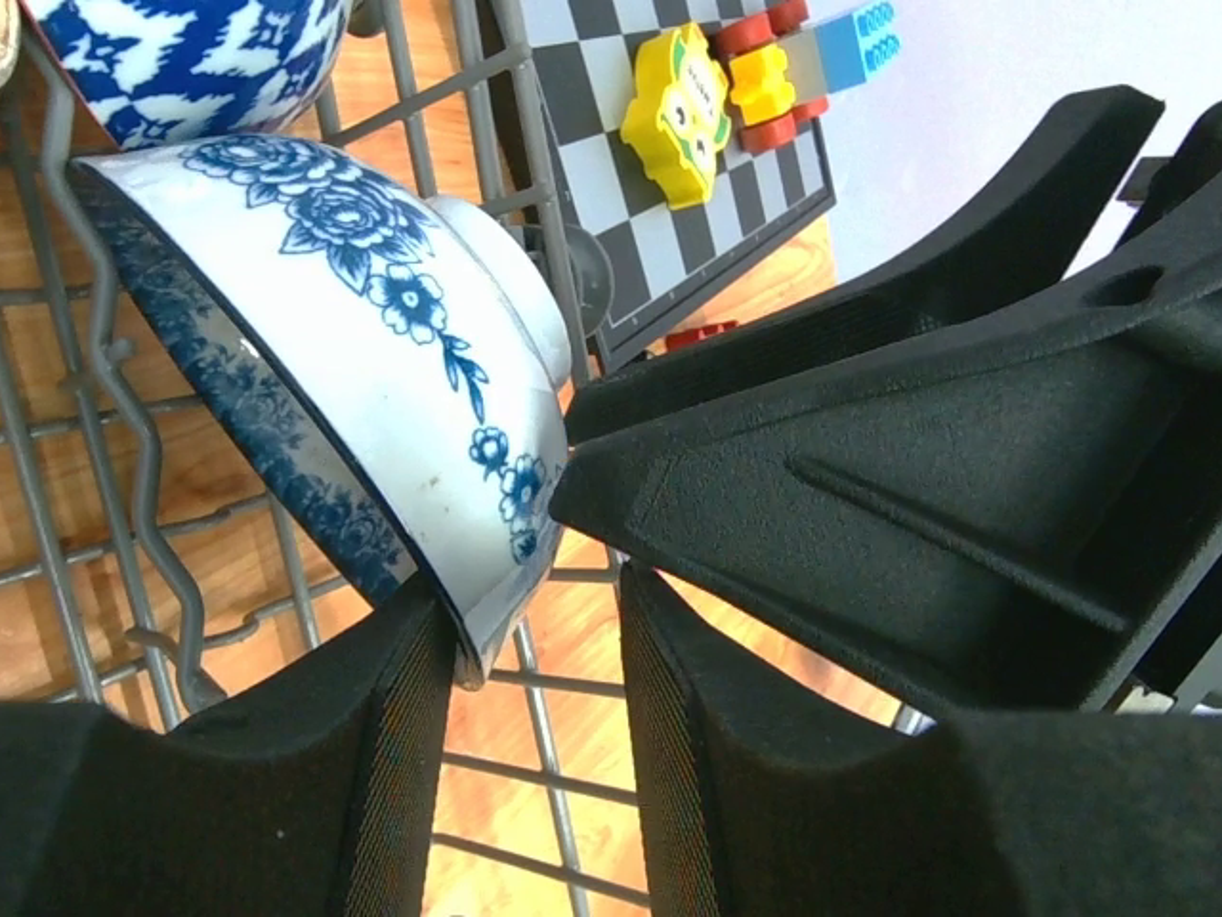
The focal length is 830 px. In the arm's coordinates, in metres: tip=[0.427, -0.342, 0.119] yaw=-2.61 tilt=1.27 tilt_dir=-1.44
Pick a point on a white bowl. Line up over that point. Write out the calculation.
White bowl: pixel (348, 300)
Spot straight below the gripper: (535, 569)
Gap right in the image ≈ -0.051 m
Gap up in the image ≈ 0.032 m
Image right, in the arm's axes = (cos(yaw), sin(yaw)) = (cos(-2.61), sin(-2.61)) = (-0.862, -0.507)
Image up, in the arm's axes = (-sin(yaw), cos(yaw)) = (0.507, -0.862)
Move = gap right × image right + gap up × image up = -0.051 × (-0.862, -0.507) + 0.032 × (0.507, -0.862) = (0.060, -0.002) m
Target = tip + move = (0.427, -0.342) + (0.060, -0.002) = (0.487, -0.344) m
Distance to move = √(0.060² + (-0.002)²) = 0.060 m
Already lined up (within 0.02 m)? 0.060 ≥ 0.02, so no
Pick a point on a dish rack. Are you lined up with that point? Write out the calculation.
Dish rack: pixel (168, 669)
Spot straight below the gripper: (535, 569)
Gap right in the image ≈ -0.014 m
Gap up in the image ≈ -0.022 m
Image right, in the arm's axes = (cos(yaw), sin(yaw)) = (cos(-2.61), sin(-2.61)) = (-0.862, -0.507)
Image up, in the arm's axes = (-sin(yaw), cos(yaw)) = (0.507, -0.862)
Move = gap right × image right + gap up × image up = -0.014 × (-0.862, -0.507) + (-0.022) × (0.507, -0.862) = (0.001, 0.026) m
Target = tip + move = (0.427, -0.342) + (0.001, 0.026) = (0.428, -0.316) m
Distance to move = √(0.001² + 0.026²) = 0.026 m
Lined up (within 0.02 m)? 0.026 ≥ 0.02, so no
